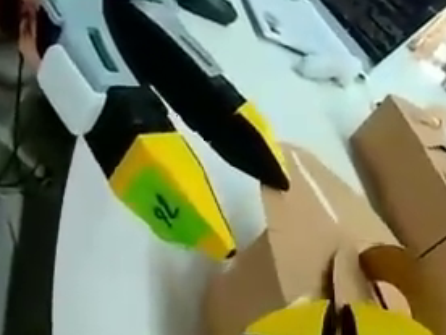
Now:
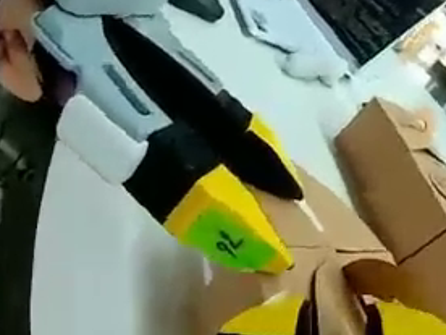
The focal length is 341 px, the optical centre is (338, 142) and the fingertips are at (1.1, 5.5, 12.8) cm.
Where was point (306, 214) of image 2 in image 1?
[324, 210]
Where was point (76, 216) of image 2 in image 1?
[94, 221]
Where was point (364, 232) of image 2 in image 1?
[379, 225]
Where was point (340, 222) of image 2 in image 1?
[357, 218]
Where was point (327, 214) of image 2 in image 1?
[342, 207]
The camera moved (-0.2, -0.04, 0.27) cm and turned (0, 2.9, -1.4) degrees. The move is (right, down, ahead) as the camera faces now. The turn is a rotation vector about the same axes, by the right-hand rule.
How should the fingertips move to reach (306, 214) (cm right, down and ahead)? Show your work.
Same point in image 1: (324, 210)
Lens distortion: small
Corrected for the turn = (324, 210) rotated by (0, -2.9, 1.4) degrees = (305, 210)
Shift in y = 210 - 214 = -4 px, too small to triangulate
Depth ≈ 17.7 cm
Right of the camera = (x - centre x) · depth / focal length = (306 - 338) · 17.7 / 341 = -1.7 cm
Down from the camera = (y - centre y) · depth / focal length = (214 - 142) · 17.7 / 341 = 3.7 cm
Offset = (right, down, depth) - fingertips = (-1.7, 3.7, 17.7) - (1.1, 5.5, 12.8) = (-2.8, -1.8, 4.9) cm
If I closed now, would that point be between the fingertips? no
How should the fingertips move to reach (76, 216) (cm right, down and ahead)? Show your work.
Same point in image 1: (94, 221)
Lens distortion: too large to triangulate
Depth ≈ 15.0 cm
Right of the camera ≈ -15.0 cm
Down from the camera ≈ 4.2 cm
Offset = (right, down, depth) - fingertips = (-15.0, 4.2, 15.0) - (1.1, 5.5, 12.8) = (-16.1, -1.3, 2.2) cm
If I closed now, would that point be between the fingertips? no
